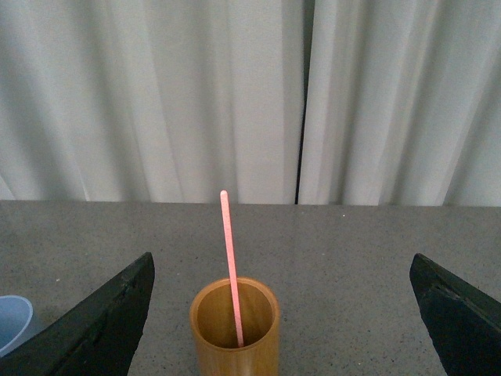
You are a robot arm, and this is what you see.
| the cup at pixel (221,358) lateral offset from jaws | left 1.2 inches |
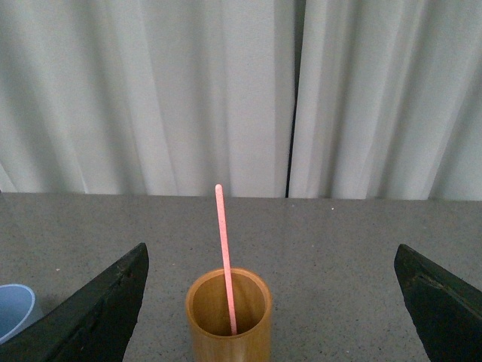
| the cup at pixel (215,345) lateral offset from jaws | left 1.2 inches |
